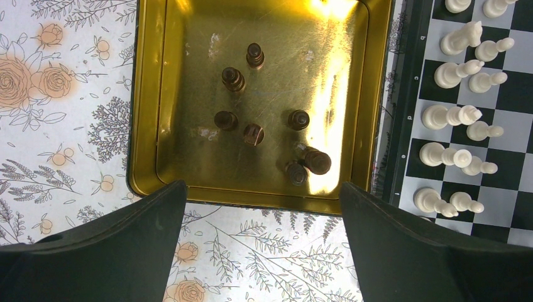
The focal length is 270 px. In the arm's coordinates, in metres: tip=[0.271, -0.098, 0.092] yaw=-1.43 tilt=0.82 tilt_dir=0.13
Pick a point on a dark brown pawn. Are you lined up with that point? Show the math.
Dark brown pawn: at (232, 75)
Where the gripper would land if lowered vertically: (263, 170)
Error right in the picture ≈ -0.022 m
Error up in the picture ≈ 0.072 m
Picture right, in the arm's axes = (cos(yaw), sin(yaw)) = (cos(-1.43), sin(-1.43)) = (0.140, -0.990)
Picture up, in the arm's axes = (-sin(yaw), cos(yaw)) = (0.990, 0.140)
Move = error right * picture right + error up * picture up = -0.022 * (0.140, -0.990) + 0.072 * (0.990, 0.140) = (0.068, 0.032) m
Target = tip + move = (0.271, -0.098) + (0.068, 0.032) = (0.339, -0.066) m
Length of the move = sqrt(0.068^2 + 0.032^2) = 0.075 m
Lined up (within 0.02 m)? 0.075 >= 0.02, so no
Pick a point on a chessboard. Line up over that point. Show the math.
Chessboard: at (502, 189)
Where the gripper would land if lowered vertically: (263, 170)
Error right in the picture ≈ 0.197 m
Error up in the picture ≈ -0.013 m
Picture right, in the arm's axes = (cos(yaw), sin(yaw)) = (cos(-1.43), sin(-1.43)) = (0.140, -0.990)
Picture up, in the arm's axes = (-sin(yaw), cos(yaw)) = (0.990, 0.140)
Move = error right * picture right + error up * picture up = 0.197 * (0.140, -0.990) + (-0.013) * (0.990, 0.140) = (0.015, -0.197) m
Target = tip + move = (0.271, -0.098) + (0.015, -0.197) = (0.286, -0.295) m
Length of the move = sqrt(0.015^2 + (-0.197)^2) = 0.198 m
Lined up before moving (within 0.02 m)? 0.198 >= 0.02, so no
